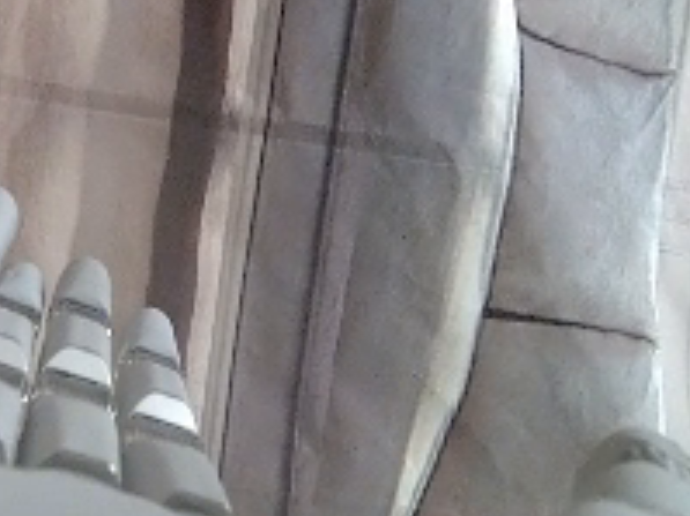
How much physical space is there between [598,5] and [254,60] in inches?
10.36

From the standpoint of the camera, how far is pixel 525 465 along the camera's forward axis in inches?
23.75

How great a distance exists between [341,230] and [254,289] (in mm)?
72

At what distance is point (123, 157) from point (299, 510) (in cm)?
26.6

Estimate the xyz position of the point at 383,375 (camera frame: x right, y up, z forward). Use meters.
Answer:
(0.021, -0.079, 0.576)

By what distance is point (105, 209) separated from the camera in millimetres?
525

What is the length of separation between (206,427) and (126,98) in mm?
224

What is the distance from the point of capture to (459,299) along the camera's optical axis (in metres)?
0.583

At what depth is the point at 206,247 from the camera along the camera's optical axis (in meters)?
0.544

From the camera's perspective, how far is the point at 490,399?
1.948 feet

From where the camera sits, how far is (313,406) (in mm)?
563

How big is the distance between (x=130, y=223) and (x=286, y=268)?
0.115 m

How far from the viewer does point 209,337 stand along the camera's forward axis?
54.1 cm

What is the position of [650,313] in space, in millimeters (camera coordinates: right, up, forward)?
(209, -40, 646)

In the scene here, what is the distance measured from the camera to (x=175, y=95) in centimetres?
54.3

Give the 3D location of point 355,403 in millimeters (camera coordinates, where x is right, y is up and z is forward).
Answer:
(2, -97, 572)

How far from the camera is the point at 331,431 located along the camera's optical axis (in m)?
0.567
